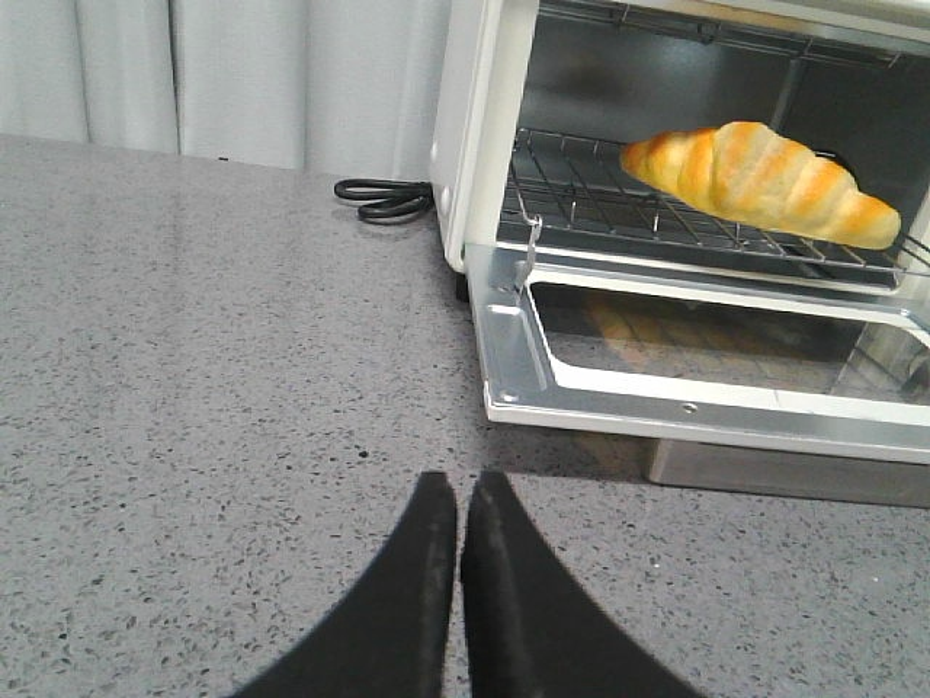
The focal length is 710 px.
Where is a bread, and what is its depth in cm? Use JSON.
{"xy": [741, 173], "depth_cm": 38.9}
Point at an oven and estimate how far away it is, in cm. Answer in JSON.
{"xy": [763, 349], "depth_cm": 43.6}
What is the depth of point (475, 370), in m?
0.364
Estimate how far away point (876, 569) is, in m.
0.273
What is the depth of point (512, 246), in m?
0.414
